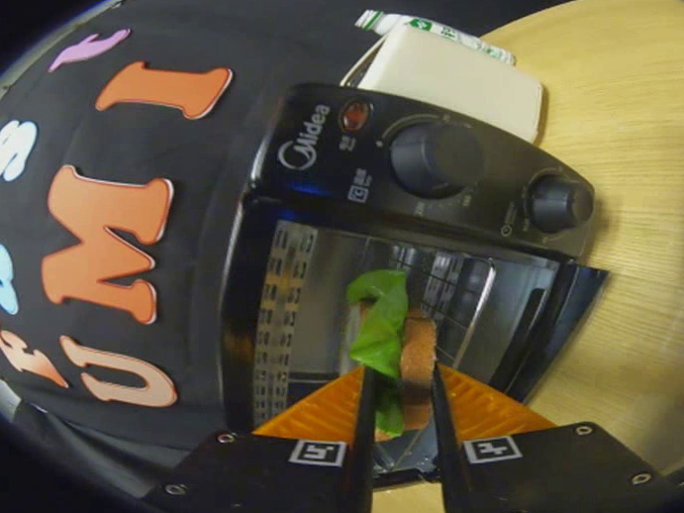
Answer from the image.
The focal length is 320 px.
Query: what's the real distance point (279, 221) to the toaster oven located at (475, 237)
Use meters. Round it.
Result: 0.08
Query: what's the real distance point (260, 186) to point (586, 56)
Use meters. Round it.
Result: 0.28
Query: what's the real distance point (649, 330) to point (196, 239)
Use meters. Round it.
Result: 0.59
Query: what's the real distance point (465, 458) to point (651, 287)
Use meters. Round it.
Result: 0.15
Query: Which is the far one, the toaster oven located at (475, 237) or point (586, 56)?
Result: point (586, 56)
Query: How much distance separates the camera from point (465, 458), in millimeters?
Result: 65
